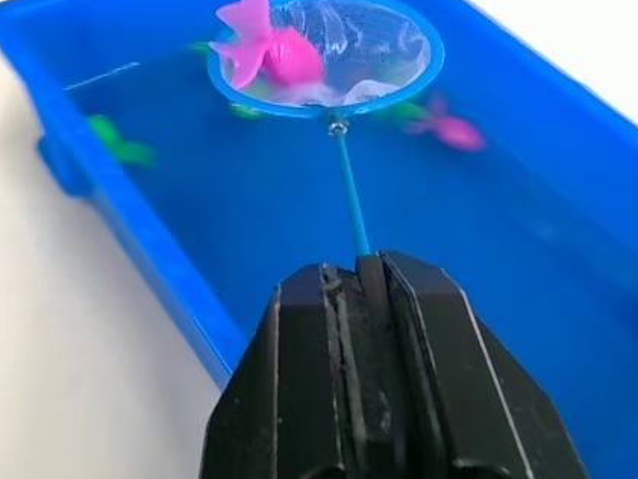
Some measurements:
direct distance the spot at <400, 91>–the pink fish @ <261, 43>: 5 centimetres.
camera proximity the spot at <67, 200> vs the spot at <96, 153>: The spot at <96, 153>.
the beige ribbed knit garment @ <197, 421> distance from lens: No beige ribbed knit garment visible.
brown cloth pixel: No brown cloth visible.
